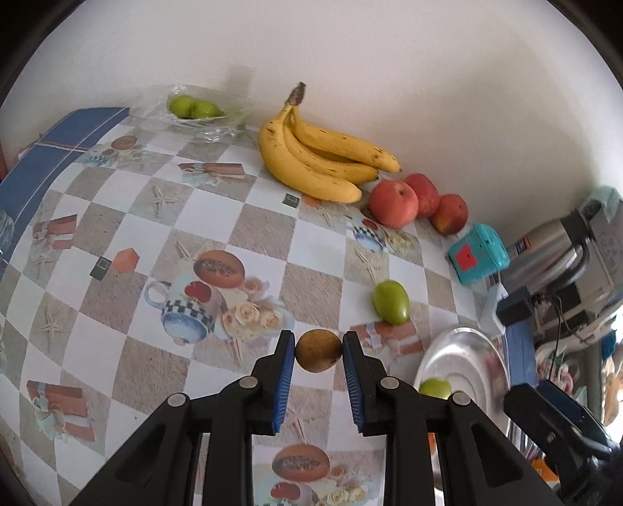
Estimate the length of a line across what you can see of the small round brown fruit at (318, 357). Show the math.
Physical span ≈ 2.5 cm
Opposite edges: (318, 328), (318, 373)
Span in pixels = 373 - 328 = 45 px
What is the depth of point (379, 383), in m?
0.09
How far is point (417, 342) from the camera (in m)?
0.27
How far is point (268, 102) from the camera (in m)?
0.33
